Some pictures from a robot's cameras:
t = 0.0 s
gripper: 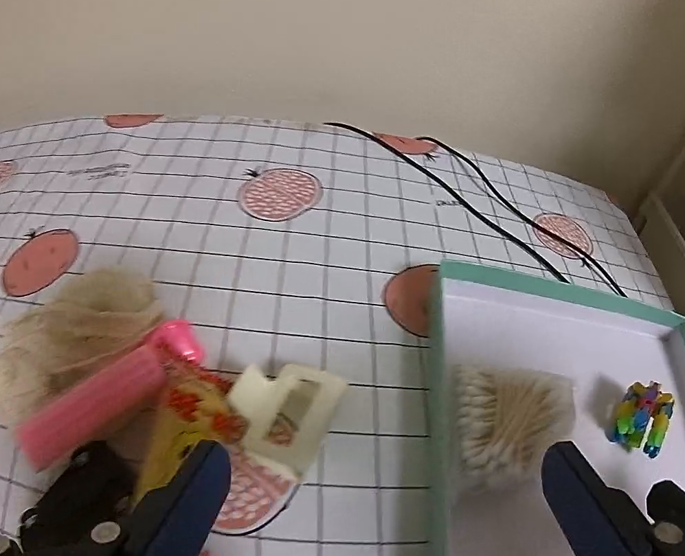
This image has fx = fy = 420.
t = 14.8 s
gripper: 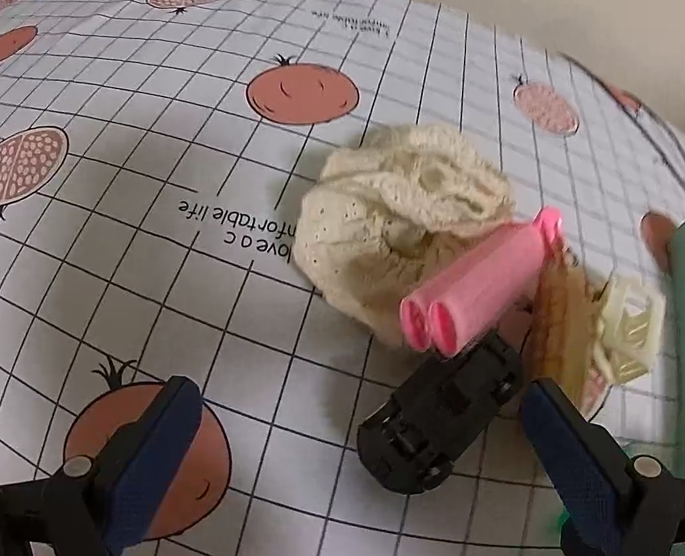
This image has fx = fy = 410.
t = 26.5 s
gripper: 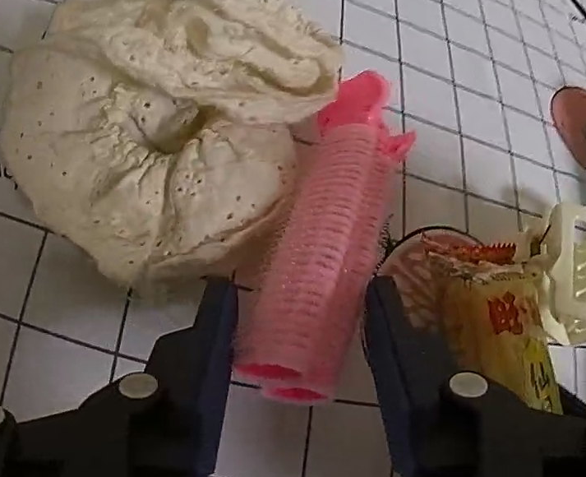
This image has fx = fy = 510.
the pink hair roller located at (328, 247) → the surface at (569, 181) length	7 in
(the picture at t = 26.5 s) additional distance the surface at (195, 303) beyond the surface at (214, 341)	2 in
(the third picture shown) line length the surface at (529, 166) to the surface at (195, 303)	7 in
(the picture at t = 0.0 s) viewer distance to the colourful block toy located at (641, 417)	8 in
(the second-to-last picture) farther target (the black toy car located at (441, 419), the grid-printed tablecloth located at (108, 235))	the grid-printed tablecloth
